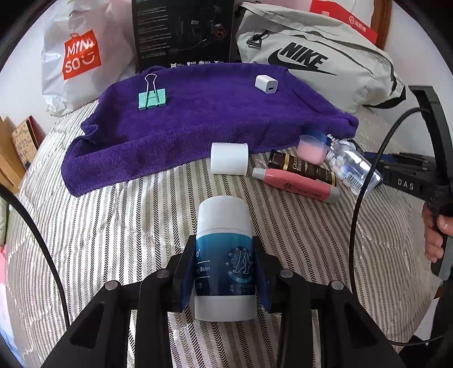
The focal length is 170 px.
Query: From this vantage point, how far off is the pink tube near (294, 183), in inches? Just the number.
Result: 5.6
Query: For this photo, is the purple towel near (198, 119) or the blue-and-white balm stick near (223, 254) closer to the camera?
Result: blue-and-white balm stick
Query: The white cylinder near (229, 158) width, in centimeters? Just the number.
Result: 3.1
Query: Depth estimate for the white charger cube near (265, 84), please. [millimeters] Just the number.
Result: 235
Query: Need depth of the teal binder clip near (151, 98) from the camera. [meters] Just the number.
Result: 0.206
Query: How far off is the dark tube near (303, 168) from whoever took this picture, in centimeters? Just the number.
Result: 15.8
